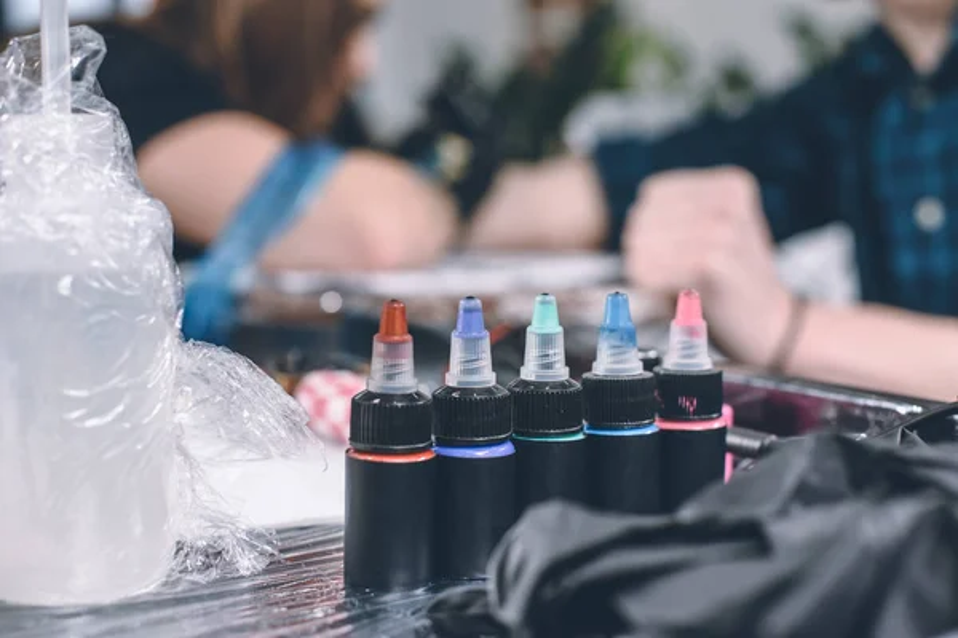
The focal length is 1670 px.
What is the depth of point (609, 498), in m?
0.571
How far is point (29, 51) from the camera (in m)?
0.566
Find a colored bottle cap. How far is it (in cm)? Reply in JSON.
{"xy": [393, 353], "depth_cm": 56.0}
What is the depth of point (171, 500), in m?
0.562
